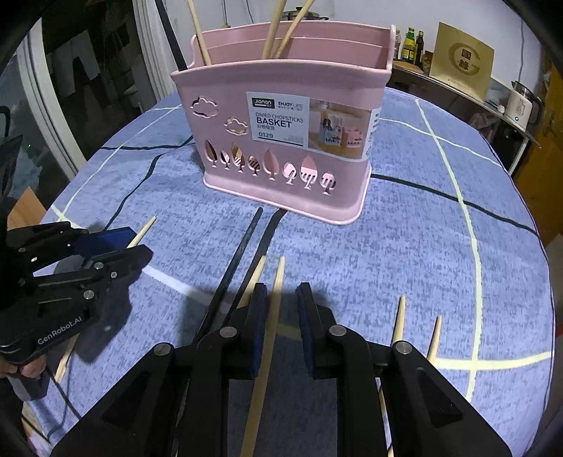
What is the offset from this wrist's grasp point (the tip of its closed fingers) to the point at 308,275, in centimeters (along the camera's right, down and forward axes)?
(1.6, -1.2, 0.3)

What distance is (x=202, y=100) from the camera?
11.9cm

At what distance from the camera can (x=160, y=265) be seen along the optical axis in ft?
0.467

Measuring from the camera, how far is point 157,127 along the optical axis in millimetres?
296

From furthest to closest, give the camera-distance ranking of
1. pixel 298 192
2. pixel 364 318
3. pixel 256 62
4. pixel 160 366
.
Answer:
pixel 298 192, pixel 364 318, pixel 256 62, pixel 160 366

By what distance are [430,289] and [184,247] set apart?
17.8cm

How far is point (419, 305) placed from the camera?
112 millimetres

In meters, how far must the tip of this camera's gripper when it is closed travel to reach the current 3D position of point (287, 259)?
0.024

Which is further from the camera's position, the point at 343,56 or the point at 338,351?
the point at 343,56

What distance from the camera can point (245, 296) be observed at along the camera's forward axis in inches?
4.97

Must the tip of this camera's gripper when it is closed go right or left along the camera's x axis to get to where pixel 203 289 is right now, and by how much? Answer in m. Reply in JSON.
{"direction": "left", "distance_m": 0.050}

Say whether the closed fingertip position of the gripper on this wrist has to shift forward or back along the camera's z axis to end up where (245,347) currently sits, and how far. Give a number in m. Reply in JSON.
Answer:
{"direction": "back", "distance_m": 0.060}

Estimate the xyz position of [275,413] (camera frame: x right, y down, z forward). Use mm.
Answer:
(-3, 94, 86)

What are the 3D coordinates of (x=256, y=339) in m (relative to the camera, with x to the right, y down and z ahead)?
(-0.009, 0.039, 0.075)

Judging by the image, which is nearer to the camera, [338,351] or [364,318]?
[338,351]

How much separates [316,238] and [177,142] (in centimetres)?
22.9

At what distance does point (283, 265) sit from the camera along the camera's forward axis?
137 mm

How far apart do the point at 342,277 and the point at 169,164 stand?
212mm

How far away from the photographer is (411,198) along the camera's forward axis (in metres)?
0.165

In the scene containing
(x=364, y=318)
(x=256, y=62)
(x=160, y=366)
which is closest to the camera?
(x=160, y=366)

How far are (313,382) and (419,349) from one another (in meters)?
0.066

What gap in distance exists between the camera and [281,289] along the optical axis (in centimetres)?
12.8

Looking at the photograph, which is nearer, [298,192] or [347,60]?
[347,60]

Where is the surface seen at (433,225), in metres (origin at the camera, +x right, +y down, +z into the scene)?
(0.126, -0.009, 0.146)

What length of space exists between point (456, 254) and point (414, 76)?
97.7cm

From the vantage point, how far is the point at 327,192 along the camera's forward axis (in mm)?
143

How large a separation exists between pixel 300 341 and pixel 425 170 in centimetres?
21.2
